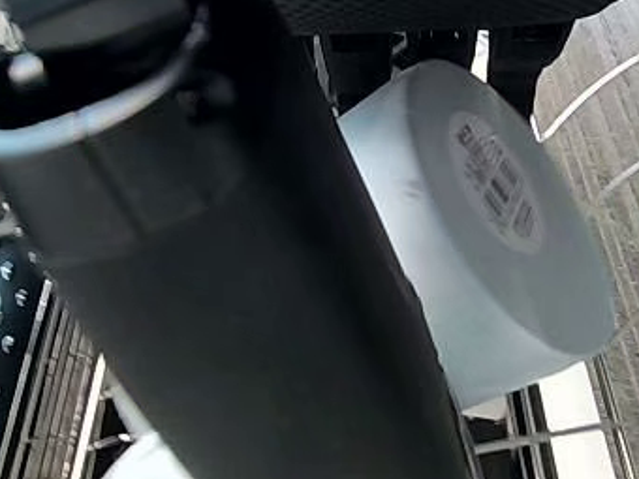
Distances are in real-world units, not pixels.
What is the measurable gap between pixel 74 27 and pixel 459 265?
0.064 meters

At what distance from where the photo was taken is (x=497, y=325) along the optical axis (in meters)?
0.093

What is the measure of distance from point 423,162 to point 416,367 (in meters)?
0.037

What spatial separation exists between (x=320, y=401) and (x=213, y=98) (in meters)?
0.035

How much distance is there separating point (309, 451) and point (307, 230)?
0.027 m

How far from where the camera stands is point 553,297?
10.1cm

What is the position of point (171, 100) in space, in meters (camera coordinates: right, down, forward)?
(-0.012, -0.011, 0.047)

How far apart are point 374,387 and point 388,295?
0.011m

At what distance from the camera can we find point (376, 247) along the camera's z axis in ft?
0.216

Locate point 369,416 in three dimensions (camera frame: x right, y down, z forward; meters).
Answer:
(0.006, 0.020, 0.068)

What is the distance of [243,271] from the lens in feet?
0.179

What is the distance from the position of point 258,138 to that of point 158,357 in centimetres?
2.4

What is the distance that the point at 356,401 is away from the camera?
6.6 centimetres

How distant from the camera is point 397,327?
0.221ft

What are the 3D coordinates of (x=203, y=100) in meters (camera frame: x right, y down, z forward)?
(-0.010, -0.012, 0.048)

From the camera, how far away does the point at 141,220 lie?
51 millimetres

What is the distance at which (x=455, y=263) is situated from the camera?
0.300ft

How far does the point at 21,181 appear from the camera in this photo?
0.050m
